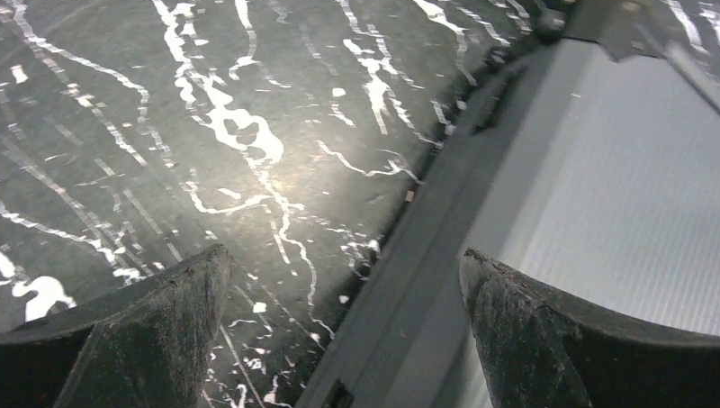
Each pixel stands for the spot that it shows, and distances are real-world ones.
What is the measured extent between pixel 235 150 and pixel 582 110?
0.172 metres

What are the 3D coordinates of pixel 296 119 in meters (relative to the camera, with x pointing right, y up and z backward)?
(-0.037, 0.049, -0.227)

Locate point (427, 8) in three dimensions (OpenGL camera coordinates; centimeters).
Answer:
(4.6, 13.3, -26.5)

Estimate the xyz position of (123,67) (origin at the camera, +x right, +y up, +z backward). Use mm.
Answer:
(-122, 71, -197)

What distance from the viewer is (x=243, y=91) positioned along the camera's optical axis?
0.713 feet

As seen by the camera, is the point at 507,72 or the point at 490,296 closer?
the point at 490,296

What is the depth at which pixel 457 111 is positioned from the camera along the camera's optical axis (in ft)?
0.872

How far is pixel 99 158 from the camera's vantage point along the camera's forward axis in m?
0.190

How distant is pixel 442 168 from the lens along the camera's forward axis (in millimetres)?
234

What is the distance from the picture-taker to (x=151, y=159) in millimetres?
198

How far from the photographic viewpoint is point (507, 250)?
5.99 inches

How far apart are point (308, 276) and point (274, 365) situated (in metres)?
0.051

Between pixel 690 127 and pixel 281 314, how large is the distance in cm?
23.3

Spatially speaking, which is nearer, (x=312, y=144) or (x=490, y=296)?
(x=490, y=296)

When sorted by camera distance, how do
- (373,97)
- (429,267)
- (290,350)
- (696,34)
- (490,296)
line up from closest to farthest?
(490,296), (429,267), (290,350), (373,97), (696,34)

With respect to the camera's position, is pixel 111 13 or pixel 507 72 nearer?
pixel 111 13

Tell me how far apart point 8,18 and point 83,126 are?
0.060m

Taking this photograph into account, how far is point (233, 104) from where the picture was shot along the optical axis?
0.215 metres

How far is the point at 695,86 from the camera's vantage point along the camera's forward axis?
0.201 m

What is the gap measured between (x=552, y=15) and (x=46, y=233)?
285 millimetres

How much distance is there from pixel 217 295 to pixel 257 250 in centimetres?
8.1

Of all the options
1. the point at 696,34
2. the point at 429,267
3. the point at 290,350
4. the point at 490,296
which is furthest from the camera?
the point at 696,34

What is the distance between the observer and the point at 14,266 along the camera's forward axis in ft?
0.570
